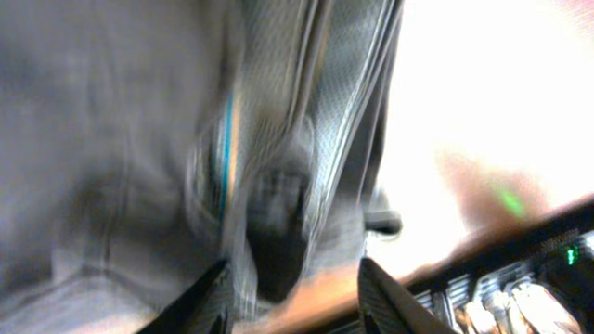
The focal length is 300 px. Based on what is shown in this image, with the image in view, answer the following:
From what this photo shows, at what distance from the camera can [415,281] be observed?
34.0 cm

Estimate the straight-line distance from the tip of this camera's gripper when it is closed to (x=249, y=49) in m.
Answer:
0.099

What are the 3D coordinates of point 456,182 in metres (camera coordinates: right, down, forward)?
(0.127, 0.012, 0.242)

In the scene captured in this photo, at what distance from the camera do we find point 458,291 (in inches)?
12.98

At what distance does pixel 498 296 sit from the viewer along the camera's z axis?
1.114 feet

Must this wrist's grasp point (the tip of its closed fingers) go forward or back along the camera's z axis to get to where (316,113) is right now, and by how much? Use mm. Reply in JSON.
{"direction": "forward", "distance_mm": 69}

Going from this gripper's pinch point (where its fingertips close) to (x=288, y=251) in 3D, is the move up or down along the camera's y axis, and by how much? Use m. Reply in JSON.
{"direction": "down", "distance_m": 0.029}

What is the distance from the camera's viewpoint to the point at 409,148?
20.4cm

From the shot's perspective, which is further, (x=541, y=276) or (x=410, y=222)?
(x=541, y=276)

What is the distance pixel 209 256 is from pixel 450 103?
0.190 m

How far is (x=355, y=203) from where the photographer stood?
0.222 m

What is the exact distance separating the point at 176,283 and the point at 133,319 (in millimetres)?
60

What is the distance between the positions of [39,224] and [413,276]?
0.327m

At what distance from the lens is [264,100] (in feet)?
0.501

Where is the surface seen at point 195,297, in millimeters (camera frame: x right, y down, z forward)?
(-23, 30, 68)

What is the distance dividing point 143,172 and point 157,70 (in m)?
0.058

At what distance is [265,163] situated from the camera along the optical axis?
0.575 feet

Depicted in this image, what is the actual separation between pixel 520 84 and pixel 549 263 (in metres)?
0.240

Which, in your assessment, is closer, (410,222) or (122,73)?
(122,73)

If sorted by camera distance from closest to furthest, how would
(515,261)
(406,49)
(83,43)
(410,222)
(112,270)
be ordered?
(83,43) → (406,49) → (112,270) → (410,222) → (515,261)

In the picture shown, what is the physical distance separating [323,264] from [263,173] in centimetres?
12.3

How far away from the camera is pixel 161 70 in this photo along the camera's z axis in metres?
0.132

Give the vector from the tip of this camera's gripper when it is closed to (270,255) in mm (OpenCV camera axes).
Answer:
(-19, 30, 125)

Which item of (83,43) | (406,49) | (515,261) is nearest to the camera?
(83,43)

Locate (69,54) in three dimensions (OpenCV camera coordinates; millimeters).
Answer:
(-92, -45, 119)

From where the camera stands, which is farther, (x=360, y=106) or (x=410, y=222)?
(x=410, y=222)

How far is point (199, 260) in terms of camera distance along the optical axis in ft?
0.697
